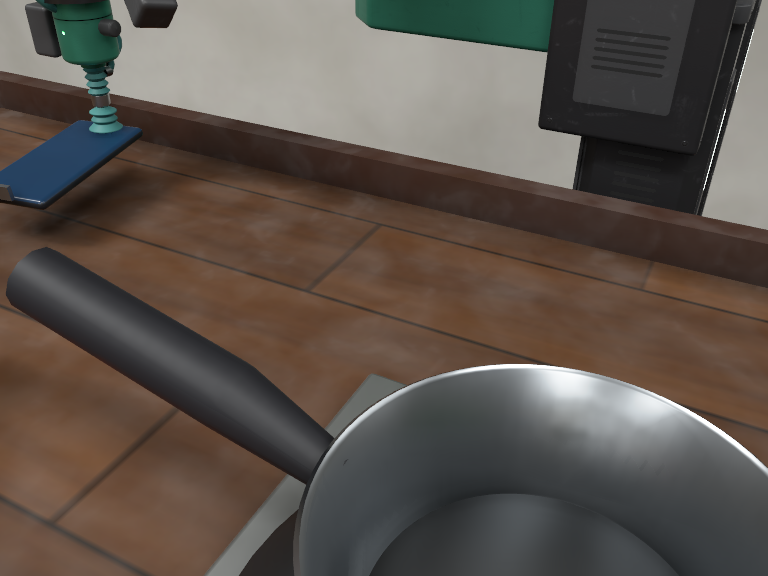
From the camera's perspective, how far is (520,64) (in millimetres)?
2204

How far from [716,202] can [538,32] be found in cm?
167.5

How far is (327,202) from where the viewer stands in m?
0.56

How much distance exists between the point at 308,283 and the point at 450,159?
2082 millimetres

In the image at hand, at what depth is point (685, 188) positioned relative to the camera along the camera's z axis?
2.297 feet

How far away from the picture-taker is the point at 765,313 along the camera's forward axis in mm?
435

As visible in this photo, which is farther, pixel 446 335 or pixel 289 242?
pixel 289 242

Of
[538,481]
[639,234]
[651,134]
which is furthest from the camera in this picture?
[651,134]

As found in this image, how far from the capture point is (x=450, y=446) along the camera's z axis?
23.5 centimetres

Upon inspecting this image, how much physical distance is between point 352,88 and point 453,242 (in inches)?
83.69

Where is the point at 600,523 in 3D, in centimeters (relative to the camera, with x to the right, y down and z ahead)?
(7.0, 7.7, 23.5)

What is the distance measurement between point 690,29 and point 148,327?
563 mm

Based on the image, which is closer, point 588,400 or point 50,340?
point 588,400

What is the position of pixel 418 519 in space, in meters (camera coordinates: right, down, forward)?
(0.011, 0.076, 0.236)

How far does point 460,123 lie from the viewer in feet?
7.85

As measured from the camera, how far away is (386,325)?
422 mm

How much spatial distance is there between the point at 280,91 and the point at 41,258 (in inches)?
100.76

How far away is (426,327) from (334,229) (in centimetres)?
13.3

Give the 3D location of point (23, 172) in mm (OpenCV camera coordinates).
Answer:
(-251, -81, 504)

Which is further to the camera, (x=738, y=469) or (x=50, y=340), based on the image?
(x=50, y=340)

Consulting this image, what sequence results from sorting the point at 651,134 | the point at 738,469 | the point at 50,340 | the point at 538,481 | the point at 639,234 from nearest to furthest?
the point at 738,469, the point at 538,481, the point at 50,340, the point at 639,234, the point at 651,134

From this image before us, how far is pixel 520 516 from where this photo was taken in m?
0.24

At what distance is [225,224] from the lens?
20.64 inches
